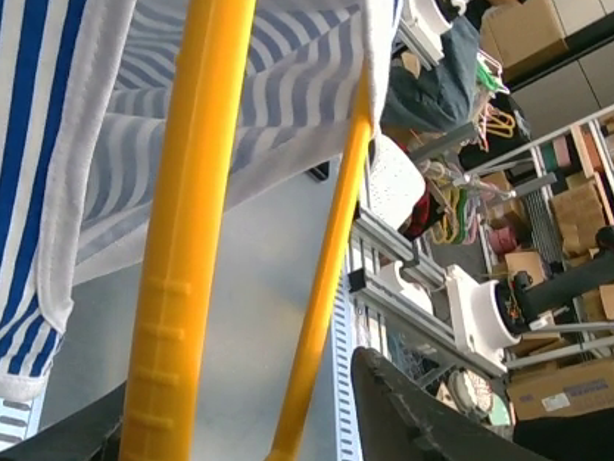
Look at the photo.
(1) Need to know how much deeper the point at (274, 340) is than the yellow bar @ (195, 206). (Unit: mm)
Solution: roughly 520 mm
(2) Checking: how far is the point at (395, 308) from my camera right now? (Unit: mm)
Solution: roughly 803 mm
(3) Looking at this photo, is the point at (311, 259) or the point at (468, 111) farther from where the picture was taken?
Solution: the point at (468, 111)
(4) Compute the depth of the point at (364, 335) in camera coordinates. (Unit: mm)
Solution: roughly 752 mm
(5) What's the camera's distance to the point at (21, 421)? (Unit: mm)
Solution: roughly 83 mm
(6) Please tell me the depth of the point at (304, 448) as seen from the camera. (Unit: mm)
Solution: roughly 570 mm
